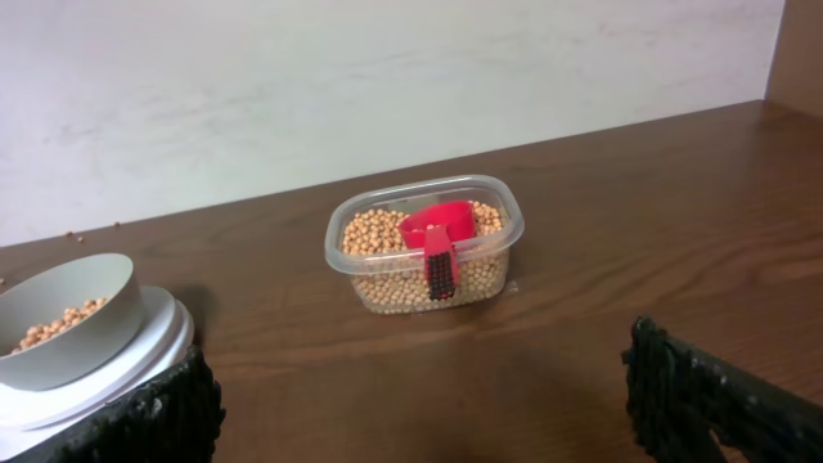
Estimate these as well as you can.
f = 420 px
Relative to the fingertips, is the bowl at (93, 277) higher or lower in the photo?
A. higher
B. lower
A. higher
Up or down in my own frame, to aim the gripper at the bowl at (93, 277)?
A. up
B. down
B. down
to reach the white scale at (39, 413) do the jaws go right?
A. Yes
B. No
B. No
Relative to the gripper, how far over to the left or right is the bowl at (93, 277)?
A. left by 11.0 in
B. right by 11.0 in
A. left by 11.0 in
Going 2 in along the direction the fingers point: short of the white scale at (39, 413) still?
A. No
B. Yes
B. Yes
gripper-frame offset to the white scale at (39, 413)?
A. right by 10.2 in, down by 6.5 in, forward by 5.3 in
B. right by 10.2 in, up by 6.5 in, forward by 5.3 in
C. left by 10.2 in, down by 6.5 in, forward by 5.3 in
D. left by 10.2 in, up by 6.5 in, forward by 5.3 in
C. left by 10.2 in, down by 6.5 in, forward by 5.3 in
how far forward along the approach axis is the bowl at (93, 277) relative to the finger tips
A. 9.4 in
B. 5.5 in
A. 9.4 in
